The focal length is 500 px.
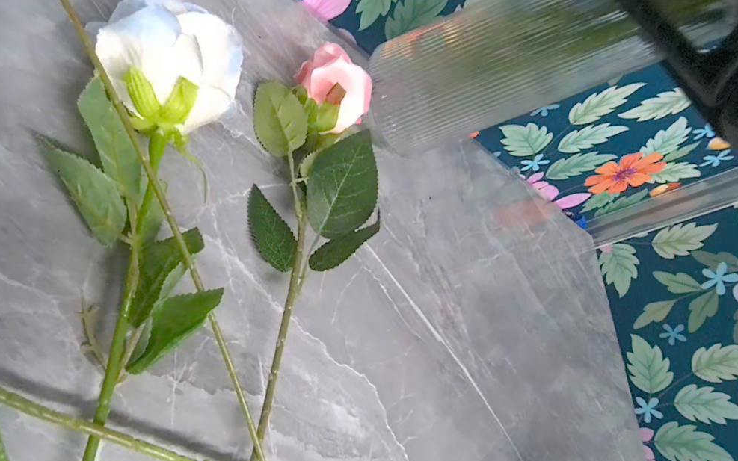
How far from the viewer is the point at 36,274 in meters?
0.19

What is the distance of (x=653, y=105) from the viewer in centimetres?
65.4

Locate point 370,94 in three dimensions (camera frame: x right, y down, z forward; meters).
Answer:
(-0.003, -0.088, 0.372)

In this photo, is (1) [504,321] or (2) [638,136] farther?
(2) [638,136]

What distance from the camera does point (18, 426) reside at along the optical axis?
0.537 feet

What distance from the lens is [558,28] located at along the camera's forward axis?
1.122 ft

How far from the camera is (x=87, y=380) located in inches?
7.52

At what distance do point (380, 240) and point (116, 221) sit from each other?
0.23m

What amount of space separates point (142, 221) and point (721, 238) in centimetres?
82.4

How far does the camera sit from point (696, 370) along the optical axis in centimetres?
78.7

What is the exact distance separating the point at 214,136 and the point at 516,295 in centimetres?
38.6

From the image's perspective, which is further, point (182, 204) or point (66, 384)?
point (182, 204)

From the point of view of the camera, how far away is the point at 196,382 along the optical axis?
23.4 centimetres

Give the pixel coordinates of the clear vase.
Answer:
[508, 56]

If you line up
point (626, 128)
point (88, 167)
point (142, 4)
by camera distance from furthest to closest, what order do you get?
1. point (626, 128)
2. point (142, 4)
3. point (88, 167)

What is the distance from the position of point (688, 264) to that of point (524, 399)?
1.453 ft

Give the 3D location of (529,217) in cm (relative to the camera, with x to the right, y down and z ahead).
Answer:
(18.6, -1.0, 68.4)

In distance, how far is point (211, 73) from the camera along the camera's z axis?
0.24 metres
